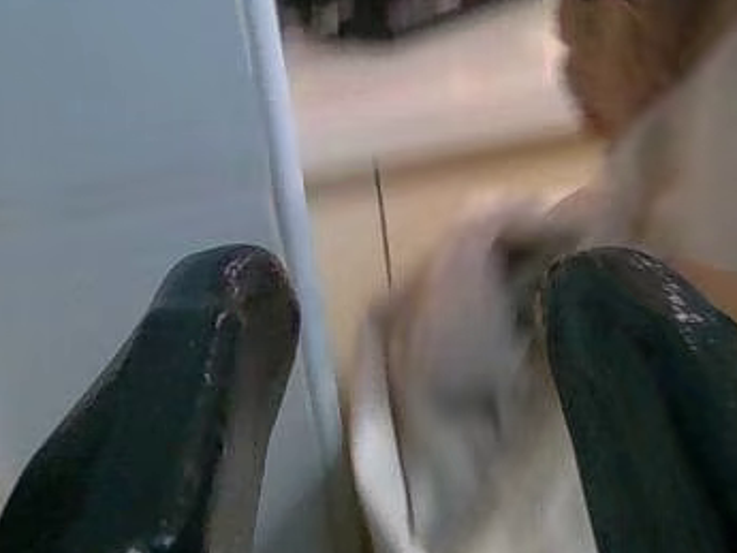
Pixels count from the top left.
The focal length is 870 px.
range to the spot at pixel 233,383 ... 73 millimeters
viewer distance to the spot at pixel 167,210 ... 313 millimeters
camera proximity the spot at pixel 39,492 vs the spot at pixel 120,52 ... the spot at pixel 39,492
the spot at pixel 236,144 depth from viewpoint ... 307 millimeters
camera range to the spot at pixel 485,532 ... 312 millimeters
